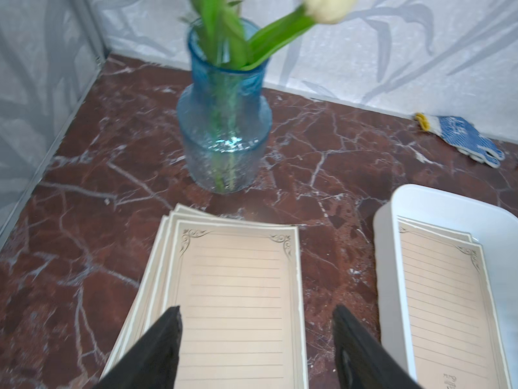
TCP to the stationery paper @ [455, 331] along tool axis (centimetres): 14.1
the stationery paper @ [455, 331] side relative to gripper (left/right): right
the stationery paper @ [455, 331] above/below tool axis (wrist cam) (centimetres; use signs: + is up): -23.2
